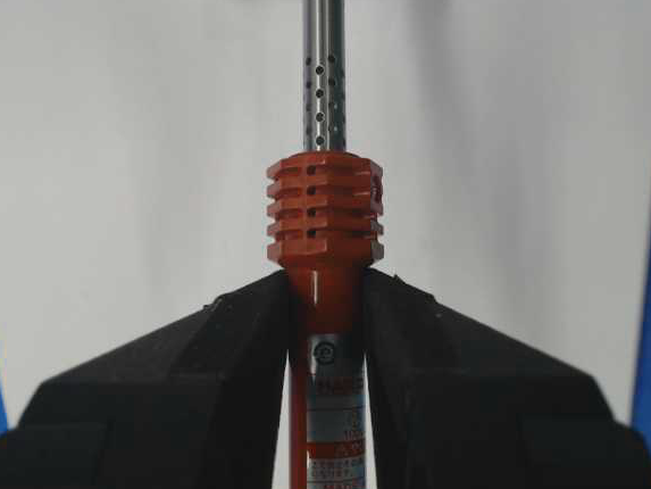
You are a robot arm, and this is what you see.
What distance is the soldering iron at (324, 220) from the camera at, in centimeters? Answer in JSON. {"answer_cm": 15.1}
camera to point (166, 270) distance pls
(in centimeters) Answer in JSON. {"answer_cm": 24.4}
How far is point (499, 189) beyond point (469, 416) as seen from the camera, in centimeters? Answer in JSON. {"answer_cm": 17.1}
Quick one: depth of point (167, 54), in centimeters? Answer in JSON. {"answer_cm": 22.4}
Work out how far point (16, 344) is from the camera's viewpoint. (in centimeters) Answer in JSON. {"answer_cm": 24.6}
